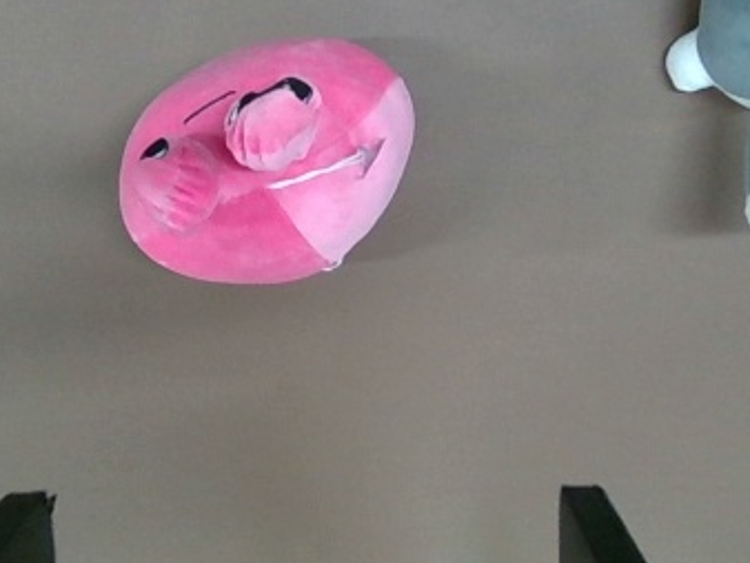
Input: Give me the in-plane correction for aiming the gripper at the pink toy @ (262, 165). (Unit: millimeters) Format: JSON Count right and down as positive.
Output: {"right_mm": -36, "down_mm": -43}
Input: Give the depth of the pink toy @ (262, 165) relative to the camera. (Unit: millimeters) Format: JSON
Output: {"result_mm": 421}
